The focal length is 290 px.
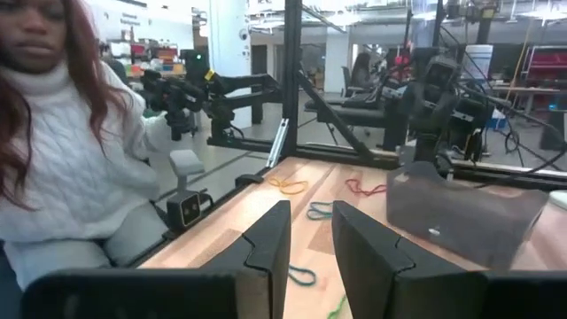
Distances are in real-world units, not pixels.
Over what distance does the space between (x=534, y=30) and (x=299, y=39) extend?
3345 millimetres

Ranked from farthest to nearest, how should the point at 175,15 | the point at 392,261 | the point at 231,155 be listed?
the point at 175,15 > the point at 231,155 > the point at 392,261

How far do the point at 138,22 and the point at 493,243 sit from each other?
173.58 inches

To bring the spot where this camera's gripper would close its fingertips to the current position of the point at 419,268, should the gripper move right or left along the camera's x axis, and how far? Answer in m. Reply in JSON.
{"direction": "right", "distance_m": 0.017}

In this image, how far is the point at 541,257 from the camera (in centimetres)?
40.1

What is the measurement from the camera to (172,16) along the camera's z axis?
3.90 metres

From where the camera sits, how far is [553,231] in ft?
1.54

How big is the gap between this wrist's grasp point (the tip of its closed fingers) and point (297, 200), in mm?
451

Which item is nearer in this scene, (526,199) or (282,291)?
(282,291)

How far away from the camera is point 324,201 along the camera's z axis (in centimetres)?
55.9

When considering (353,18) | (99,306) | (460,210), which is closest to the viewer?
(99,306)

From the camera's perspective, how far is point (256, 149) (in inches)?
34.45

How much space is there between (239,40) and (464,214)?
10.042ft

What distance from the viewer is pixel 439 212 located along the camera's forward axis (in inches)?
15.13

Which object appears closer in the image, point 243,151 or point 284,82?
point 284,82

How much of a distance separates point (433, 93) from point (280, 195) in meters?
0.35

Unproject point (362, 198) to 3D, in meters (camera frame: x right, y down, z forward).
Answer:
(0.153, 0.072, 0.572)

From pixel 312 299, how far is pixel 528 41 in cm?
374.9

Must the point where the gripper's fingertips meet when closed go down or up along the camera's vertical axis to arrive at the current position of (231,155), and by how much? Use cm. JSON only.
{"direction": "up", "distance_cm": 3.9}

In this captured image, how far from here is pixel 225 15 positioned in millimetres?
2928

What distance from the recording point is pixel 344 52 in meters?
3.58

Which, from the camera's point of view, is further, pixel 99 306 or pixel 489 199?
pixel 489 199

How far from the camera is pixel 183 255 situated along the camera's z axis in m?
0.39

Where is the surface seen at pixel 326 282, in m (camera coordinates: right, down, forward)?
(0.050, 0.146, 0.350)

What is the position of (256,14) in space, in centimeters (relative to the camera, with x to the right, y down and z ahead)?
(-35.6, -181.1, 351.4)

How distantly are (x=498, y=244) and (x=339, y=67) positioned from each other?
11.663 feet

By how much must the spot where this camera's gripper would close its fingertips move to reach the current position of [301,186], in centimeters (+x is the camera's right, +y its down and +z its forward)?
(2.4, 3.3, 51.4)
